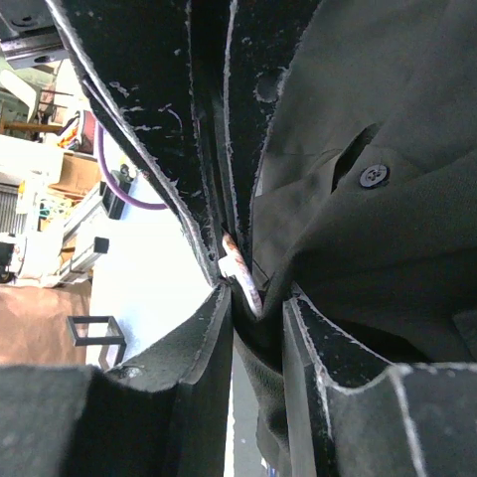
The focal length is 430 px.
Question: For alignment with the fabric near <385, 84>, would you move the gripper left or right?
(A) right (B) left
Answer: A

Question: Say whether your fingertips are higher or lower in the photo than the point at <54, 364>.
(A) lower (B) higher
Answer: B

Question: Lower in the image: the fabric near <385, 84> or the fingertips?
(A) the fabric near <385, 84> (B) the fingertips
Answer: B

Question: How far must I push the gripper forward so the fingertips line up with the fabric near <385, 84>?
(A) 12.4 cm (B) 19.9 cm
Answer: B

